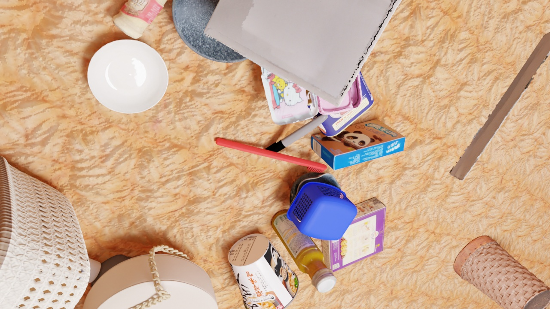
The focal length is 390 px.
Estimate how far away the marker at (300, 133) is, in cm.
68.1
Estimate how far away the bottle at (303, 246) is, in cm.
74.3
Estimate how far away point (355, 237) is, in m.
0.882
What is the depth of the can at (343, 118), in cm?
68.7
